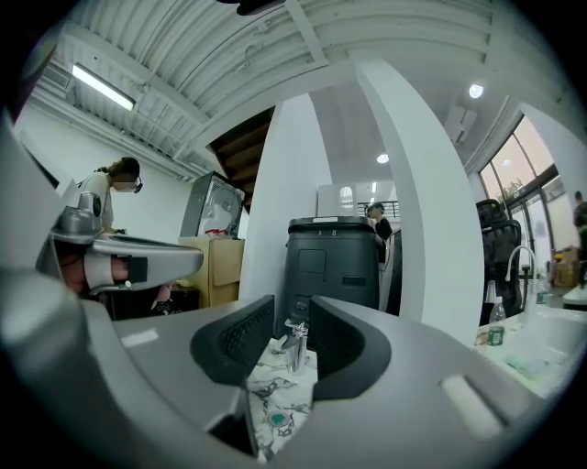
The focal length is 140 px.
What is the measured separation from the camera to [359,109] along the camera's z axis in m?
2.834

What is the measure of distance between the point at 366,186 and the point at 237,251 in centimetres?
536.3

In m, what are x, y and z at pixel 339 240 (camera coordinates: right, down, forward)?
(0.238, 0.040, 0.701)

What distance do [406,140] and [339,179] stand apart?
559.5 centimetres

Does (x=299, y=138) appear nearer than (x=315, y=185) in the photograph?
Yes

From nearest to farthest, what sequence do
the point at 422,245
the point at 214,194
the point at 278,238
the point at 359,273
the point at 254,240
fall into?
the point at 422,245 → the point at 359,273 → the point at 254,240 → the point at 278,238 → the point at 214,194

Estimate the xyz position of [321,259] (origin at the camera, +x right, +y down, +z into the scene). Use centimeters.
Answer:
(14.4, 14.0, 71.2)

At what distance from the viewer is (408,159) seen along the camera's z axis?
33.9 centimetres

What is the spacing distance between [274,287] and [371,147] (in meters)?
5.030

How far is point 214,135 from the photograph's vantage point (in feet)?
4.967

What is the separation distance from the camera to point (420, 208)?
30.4 centimetres

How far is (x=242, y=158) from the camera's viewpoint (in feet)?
6.217

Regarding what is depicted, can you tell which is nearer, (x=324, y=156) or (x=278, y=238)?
(x=278, y=238)

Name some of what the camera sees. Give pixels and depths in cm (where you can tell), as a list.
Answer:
- dark grey bin (335,261): 68.4 cm
- small green-labelled bottle (496,322)
- faucet (293,341): 26.6 cm

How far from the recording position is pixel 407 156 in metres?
0.342

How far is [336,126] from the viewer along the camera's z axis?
3.498 m

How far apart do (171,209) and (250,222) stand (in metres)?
2.745

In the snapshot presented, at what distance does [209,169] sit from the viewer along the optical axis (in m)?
2.372
